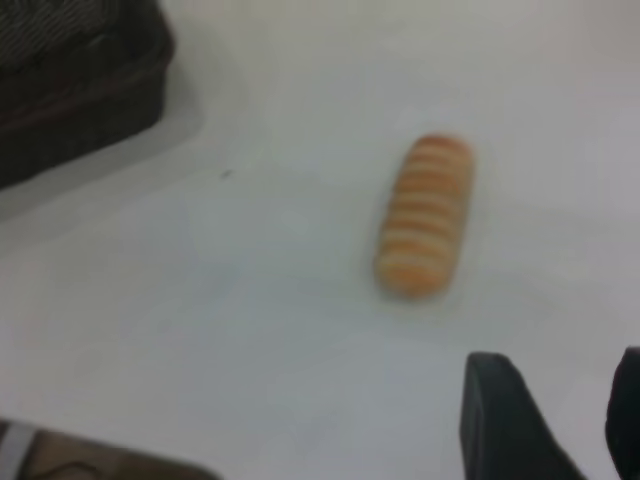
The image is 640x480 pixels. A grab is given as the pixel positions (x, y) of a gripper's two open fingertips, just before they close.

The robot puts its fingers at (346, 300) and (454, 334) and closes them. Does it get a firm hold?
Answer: No

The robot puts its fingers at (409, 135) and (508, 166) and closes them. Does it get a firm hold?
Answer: No

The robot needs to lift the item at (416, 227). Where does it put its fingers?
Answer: [[375, 209], [477, 231]]

